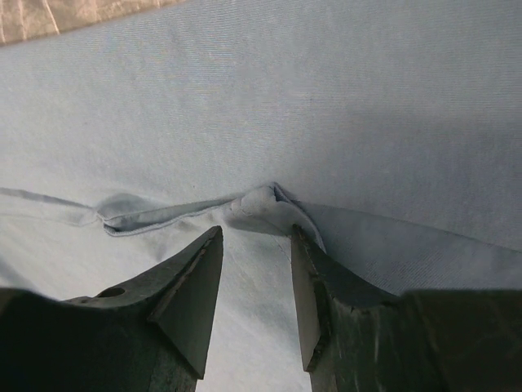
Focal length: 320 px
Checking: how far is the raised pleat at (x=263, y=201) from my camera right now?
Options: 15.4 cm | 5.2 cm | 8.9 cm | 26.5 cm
15.4 cm
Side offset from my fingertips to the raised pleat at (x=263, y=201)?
0.3 cm right.
